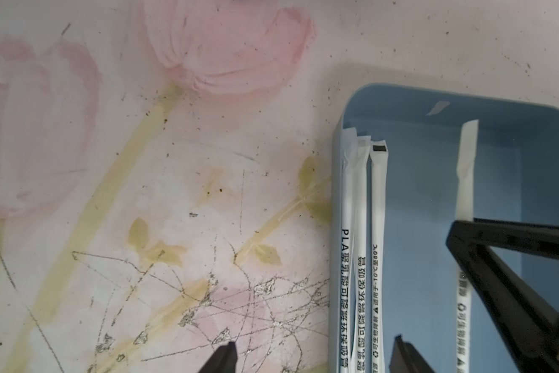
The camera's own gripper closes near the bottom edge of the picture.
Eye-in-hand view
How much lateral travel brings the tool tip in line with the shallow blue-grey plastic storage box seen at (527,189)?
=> 17.6 centimetres right
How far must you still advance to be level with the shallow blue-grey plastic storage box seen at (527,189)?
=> 15.2 centimetres
